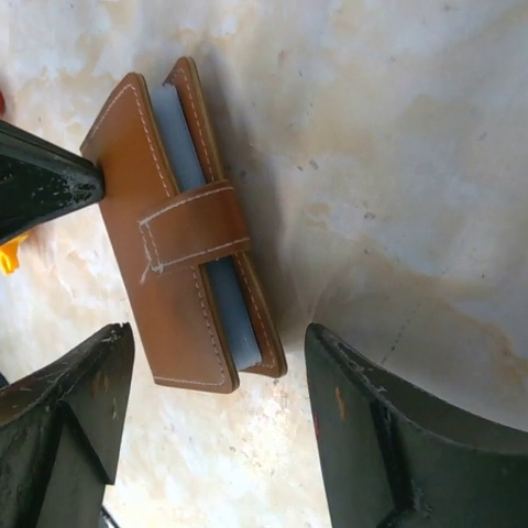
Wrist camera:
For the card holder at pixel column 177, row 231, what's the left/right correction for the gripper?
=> Compared with the fingertips, the card holder sits off to the side by 12 mm left.
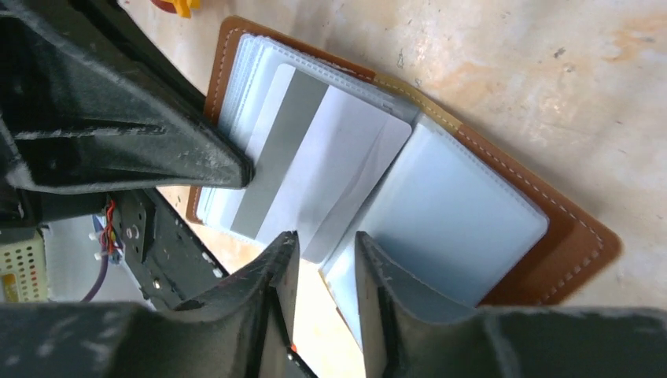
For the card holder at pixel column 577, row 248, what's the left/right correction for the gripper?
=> Compared with the fingertips, the card holder at pixel column 577, row 248 sits off to the side by 78 mm right.
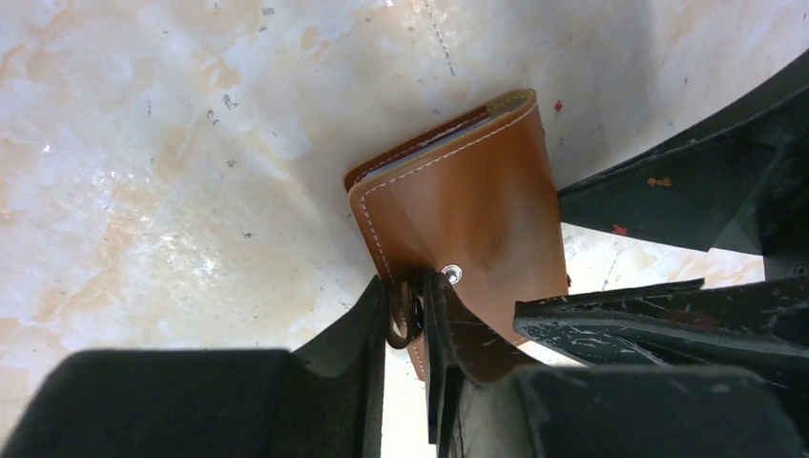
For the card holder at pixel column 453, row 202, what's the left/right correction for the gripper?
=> Compared with the fingertips, the card holder sits off to the side by 14 mm right.
